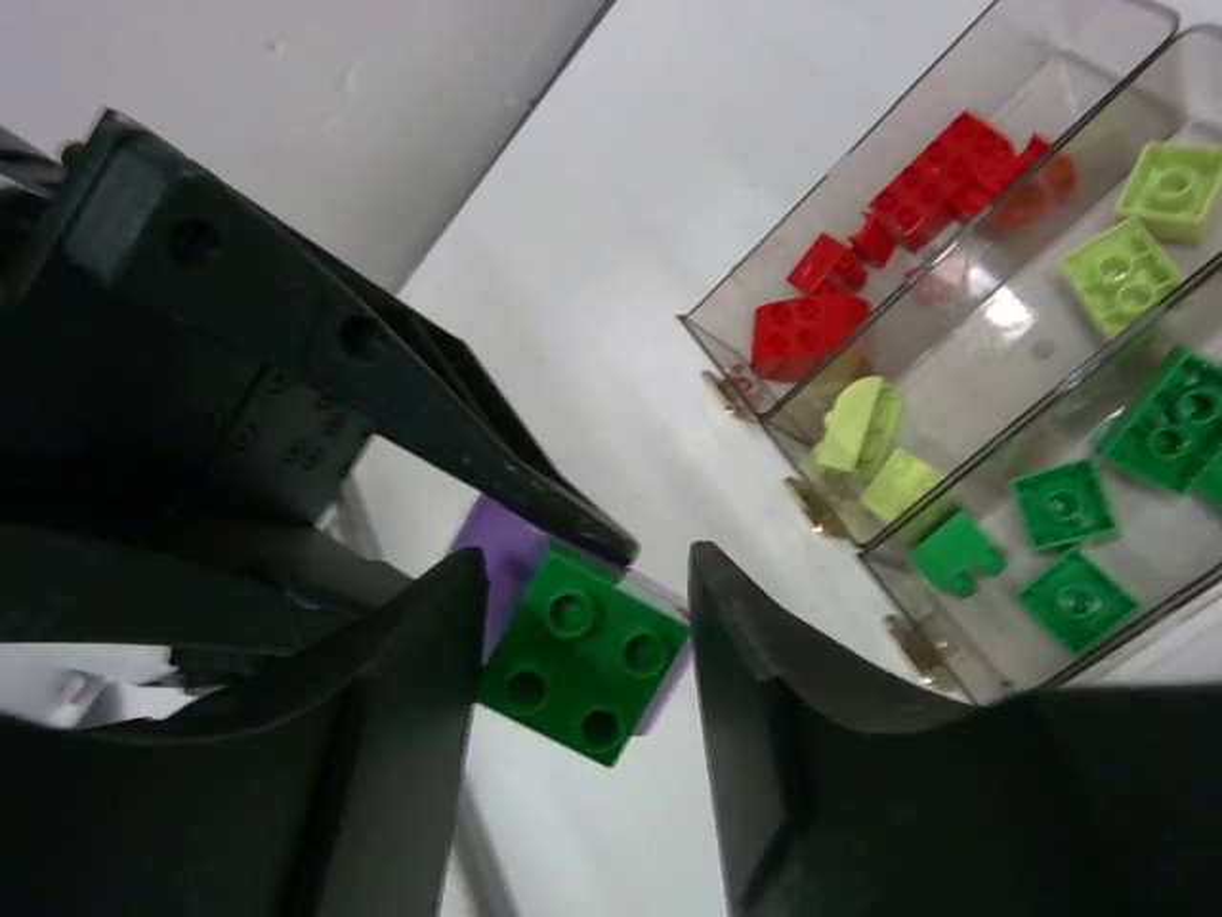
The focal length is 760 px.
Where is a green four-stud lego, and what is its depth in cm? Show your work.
Position in the image: (1173, 186)
Edges: (1157, 237), (1185, 146)
Span in pixels = √((1185 − 1157)² + (237 − 146)²) = 95 px
Actual span ≈ 3.7 cm
Depth = focal length × actual span ÷ span in pixels = 760 × 3.7 ÷ 95 = 29.6 cm
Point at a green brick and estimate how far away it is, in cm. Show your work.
Position in the image: (579, 663)
Edges: (543, 733), (619, 588)
Span in pixels = √((619 − 543)² + (733 − 588)²) = 164 px
Actual span ≈ 3.0 cm
Depth = focal length × actual span ÷ span in pixels = 760 × 3.0 ÷ 164 = 13.9 cm
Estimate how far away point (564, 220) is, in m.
0.573
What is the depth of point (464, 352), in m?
0.192
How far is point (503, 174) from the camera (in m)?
0.637
